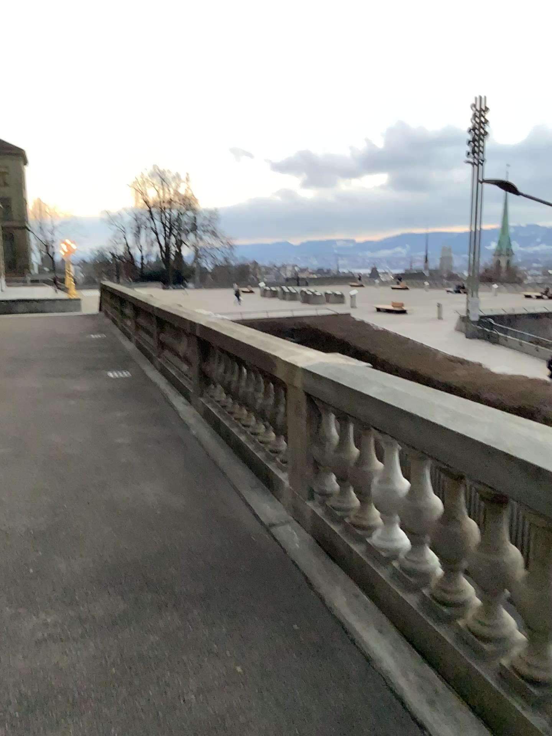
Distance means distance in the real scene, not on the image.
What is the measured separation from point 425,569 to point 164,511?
2.07 m

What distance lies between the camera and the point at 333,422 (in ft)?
12.1

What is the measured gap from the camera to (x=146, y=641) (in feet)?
9.09

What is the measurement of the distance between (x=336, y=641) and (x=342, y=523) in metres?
0.80

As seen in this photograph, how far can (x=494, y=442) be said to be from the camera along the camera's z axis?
2.15m

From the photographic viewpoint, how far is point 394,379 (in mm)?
3182

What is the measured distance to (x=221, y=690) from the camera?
8.04 feet

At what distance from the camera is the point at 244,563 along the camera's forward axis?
11.5 ft

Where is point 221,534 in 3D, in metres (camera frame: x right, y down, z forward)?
(-0.34, 1.11, 3.88)

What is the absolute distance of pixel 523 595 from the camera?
2.15 m

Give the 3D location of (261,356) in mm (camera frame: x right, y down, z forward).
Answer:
(-97, -25, 4508)

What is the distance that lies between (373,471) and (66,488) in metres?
2.59

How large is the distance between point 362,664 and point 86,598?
4.71 feet

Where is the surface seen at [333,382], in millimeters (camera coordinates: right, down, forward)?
(321, 123, 3352)

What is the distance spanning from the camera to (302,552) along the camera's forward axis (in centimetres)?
363

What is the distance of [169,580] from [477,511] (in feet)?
5.68

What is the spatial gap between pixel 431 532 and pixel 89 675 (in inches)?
61.7

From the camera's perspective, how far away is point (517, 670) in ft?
7.04
